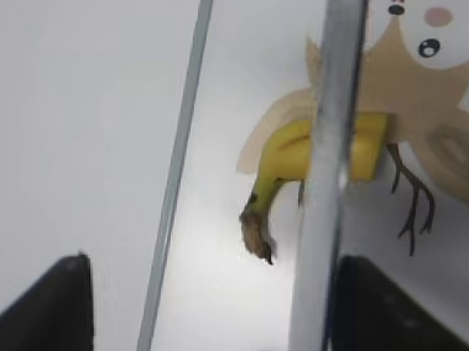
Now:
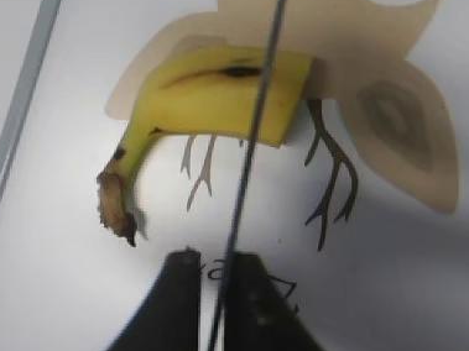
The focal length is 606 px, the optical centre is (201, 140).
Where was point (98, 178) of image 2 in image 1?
[240, 218]
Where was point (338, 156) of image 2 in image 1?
[416, 184]
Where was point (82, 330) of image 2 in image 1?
[240, 331]
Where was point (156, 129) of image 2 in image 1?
[278, 178]
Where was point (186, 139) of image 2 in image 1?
[299, 183]
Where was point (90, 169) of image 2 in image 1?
[232, 212]
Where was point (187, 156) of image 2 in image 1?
[301, 196]
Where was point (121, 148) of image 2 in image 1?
[254, 194]
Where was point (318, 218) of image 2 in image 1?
[407, 232]
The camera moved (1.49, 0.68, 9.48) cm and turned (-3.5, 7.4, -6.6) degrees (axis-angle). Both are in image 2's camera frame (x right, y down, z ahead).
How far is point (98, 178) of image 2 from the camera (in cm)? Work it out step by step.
Same point in image 1: (240, 218)
Lens distortion: small
With the camera's turn undone = (240, 218) rotated by (3.5, -7.4, 6.6) degrees = (155, 180)
Disparity in x = 155 − 98 = 57 px
Pixels from centre = 155 − 201 = -46 px
Depth = (focal length × move right − pixels from centre × move ahead) / disparity = (606 × 1.49 − (-46) × 9.48) / 57 = (902.94 − (-436.08)) / 57 = 1339.02 / 57 = 23.5 cm
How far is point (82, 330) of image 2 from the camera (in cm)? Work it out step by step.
Same point in image 1: (240, 331)
Lens distortion: small
With the camera's turn undone = (240, 331) rotated by (3.5, -7.4, 6.6) degrees = (142, 290)
Disparity in x = 142 − 82 = 60 px
Pixels from centre = 142 − 201 = -59 px
Depth = (focal length × move right − pixels from centre × move ahead) / disparity = (606 × 1.49 − (-59) × 9.48) / 60 = (902.94 − (-559.32)) / 60 = 1462.26 / 60 = 24.4 cm
